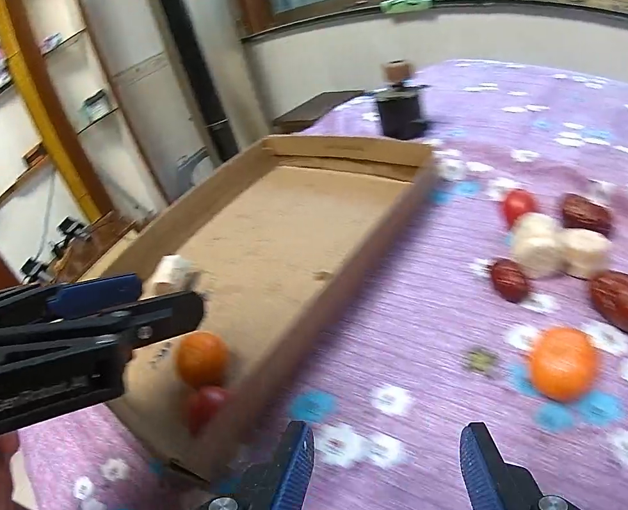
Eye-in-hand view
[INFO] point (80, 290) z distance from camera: 186 mm
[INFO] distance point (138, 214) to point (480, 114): 2029 mm
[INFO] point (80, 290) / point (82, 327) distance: 80 mm
